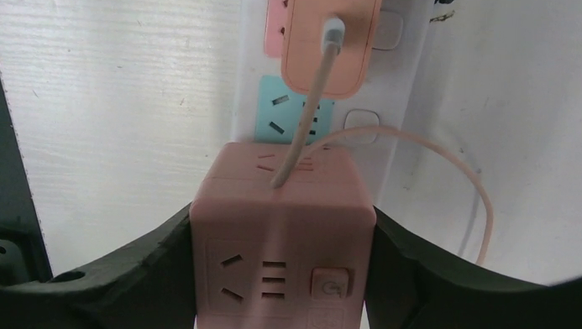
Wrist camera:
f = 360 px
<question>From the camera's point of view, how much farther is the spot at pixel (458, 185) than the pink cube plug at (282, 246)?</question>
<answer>90 mm.</answer>
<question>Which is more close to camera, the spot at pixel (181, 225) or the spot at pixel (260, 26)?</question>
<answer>The spot at pixel (181, 225).</answer>
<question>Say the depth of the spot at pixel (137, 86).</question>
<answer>194 mm.</answer>
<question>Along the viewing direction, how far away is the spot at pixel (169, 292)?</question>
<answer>96 mm.</answer>
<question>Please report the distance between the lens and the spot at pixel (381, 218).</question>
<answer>118 mm.</answer>
